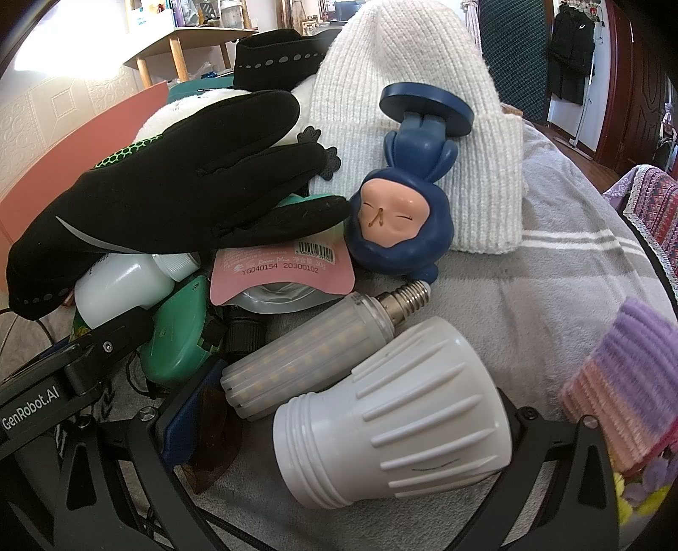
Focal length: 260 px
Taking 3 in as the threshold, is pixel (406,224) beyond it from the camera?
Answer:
yes
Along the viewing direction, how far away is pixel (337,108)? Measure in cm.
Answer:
approx. 16.2 cm
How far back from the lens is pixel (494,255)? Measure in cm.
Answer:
approx. 14.2 cm
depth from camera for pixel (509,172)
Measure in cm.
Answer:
approx. 13.0 cm
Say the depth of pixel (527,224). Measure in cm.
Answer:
approx. 15.5 cm
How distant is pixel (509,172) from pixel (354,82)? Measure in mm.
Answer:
approx. 132 mm
